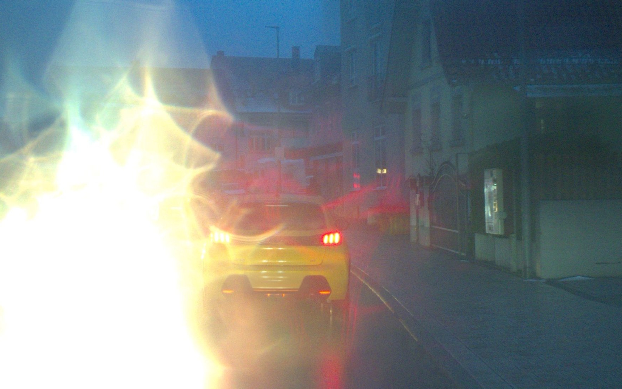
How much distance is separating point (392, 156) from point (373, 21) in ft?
19.0

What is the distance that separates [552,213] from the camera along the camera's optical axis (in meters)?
18.1

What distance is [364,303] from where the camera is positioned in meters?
13.1

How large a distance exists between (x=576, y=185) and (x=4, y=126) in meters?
12.4

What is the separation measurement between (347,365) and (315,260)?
1.17 m

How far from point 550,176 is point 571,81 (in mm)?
11997

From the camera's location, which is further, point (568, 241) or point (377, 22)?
point (377, 22)

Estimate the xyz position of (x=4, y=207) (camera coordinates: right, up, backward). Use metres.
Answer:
(-3.90, -0.16, -15.45)

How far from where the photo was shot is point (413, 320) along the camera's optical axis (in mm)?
13532

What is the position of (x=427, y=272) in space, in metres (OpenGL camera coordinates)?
(1.93, -1.29, -20.16)

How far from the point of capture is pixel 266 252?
1306cm

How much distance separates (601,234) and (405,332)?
19.9 feet

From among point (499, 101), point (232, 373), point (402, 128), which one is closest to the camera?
point (232, 373)

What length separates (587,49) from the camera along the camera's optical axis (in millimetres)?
30533

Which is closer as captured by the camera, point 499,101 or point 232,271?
point 232,271

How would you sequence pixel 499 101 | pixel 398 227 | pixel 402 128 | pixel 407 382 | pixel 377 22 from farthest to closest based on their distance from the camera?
pixel 377 22, pixel 402 128, pixel 398 227, pixel 499 101, pixel 407 382

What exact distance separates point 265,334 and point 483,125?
17.7 meters

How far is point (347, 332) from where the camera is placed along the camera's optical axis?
42.6 feet

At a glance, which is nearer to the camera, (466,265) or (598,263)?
(598,263)

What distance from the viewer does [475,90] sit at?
3039 centimetres

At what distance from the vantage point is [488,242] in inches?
893

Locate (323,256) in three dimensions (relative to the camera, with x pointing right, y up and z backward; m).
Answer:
(0.13, -0.66, -13.11)

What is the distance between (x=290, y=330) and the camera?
12965mm
